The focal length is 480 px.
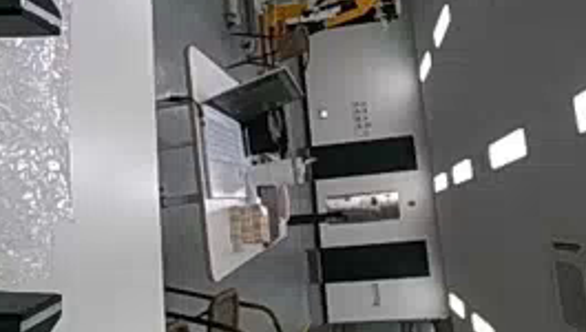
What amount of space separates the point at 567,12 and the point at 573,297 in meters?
2.214

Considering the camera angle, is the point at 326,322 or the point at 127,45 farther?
the point at 326,322

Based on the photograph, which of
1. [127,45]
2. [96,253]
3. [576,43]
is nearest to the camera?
[96,253]

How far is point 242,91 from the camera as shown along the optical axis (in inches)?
48.67

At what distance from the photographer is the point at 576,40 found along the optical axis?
3.461m

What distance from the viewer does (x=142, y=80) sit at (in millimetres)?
623

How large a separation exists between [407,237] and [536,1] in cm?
479.6

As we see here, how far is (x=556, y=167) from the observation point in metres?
3.996

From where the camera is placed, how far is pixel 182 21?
3279mm

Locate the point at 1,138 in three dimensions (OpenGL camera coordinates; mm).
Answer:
(-205, 19, -327)

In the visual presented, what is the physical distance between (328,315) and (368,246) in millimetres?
1372

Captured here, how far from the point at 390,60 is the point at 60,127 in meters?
7.868

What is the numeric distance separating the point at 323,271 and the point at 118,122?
7938mm

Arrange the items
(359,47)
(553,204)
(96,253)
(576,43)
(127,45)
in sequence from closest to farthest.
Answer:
(96,253), (127,45), (576,43), (553,204), (359,47)

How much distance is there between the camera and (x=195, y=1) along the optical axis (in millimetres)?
3613

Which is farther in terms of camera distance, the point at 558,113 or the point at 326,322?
the point at 326,322

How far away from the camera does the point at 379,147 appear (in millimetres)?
8033

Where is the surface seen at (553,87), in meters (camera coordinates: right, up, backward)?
(2.086, 0.630, -3.915)

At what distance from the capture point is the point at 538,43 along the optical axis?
4.111 meters

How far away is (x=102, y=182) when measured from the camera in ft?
1.673

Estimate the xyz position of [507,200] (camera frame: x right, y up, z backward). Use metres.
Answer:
(2.309, -0.372, -5.278)

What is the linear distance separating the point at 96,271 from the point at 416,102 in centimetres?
777.3

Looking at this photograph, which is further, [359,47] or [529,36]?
[359,47]
